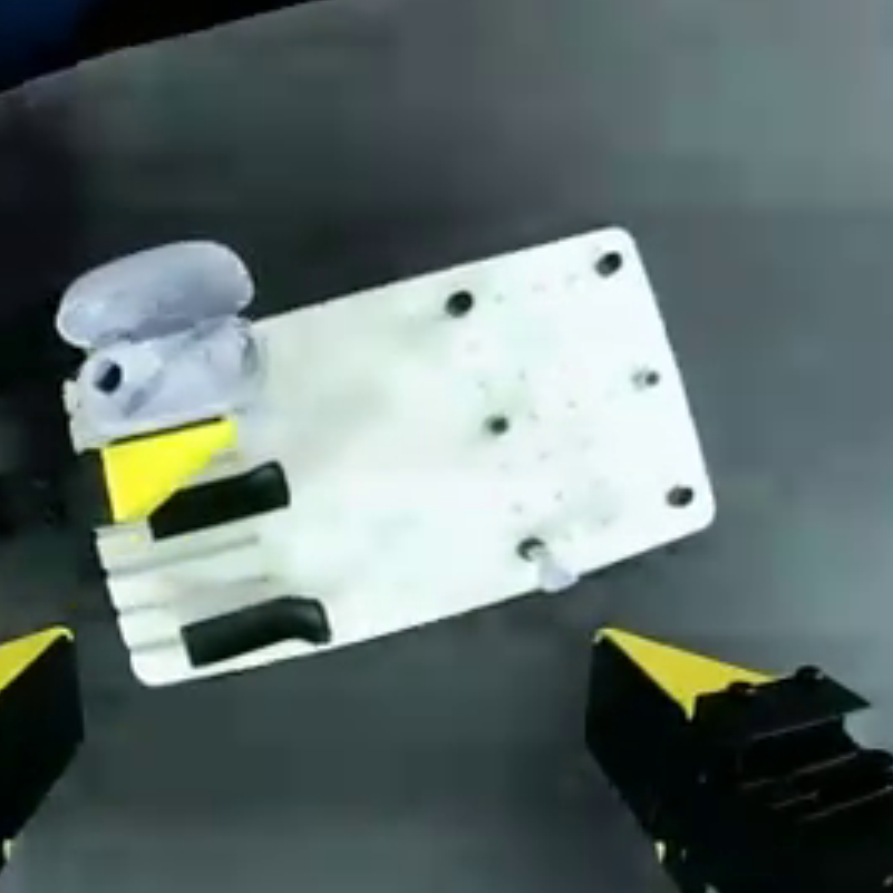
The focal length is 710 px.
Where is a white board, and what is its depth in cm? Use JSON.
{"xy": [446, 439], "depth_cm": 33.0}
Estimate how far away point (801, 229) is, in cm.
34.8
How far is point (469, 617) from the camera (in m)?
0.325
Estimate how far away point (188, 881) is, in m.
0.307
